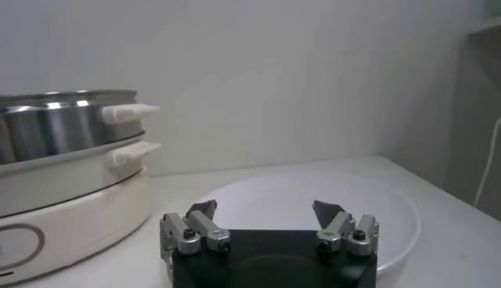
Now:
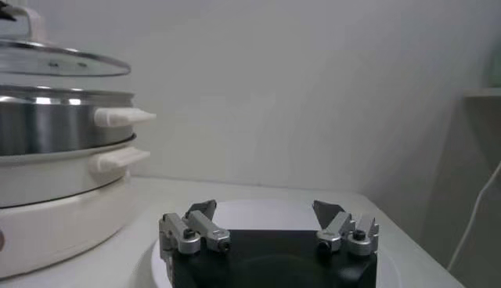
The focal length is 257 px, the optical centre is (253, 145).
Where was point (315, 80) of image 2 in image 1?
[310, 49]
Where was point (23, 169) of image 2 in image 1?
[48, 171]
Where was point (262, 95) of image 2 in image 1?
[260, 76]
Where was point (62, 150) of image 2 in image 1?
[78, 149]
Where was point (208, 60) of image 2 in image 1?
[202, 52]
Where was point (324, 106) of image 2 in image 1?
[323, 74]
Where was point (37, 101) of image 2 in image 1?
[49, 106]
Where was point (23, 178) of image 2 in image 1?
[49, 179]
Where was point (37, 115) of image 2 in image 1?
[51, 119]
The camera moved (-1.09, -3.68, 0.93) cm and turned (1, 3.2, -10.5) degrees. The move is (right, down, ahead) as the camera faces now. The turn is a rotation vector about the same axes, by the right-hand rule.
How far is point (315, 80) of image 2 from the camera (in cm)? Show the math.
Same point in image 1: (310, 49)
Lens distortion: small
Without the rotation = (310, 49) rotated by (-1, -3.2, 10.5) degrees = (311, 66)
Disparity in y = 66 - 80 = -14 px
Pixels from centre = 66 - 145 = -79 px
Depth = (focal length * move down - pixels from centre * move ahead) / disparity = (257 * (-3.68) - (-79) * 0.93) / (-14) = (-945.76 - (-73.47)) / (-14) = -872.29 / (-14) = 62.3 cm
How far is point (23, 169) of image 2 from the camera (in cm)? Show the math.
Same point in image 1: (48, 171)
Lens distortion: small
Without the rotation = (48, 171) rotated by (-1, -3.2, 10.5) degrees = (21, 136)
Disparity in y = 136 - 169 = -33 px
Pixels from centre = 136 - 145 = -9 px
Depth = (focal length * move down - pixels from centre * move ahead) / disparity = (257 * (-3.68) - (-9) * 0.93) / (-33) = (-945.76 - (-8.37)) / (-33) = -937.39 / (-33) = 28.4 cm
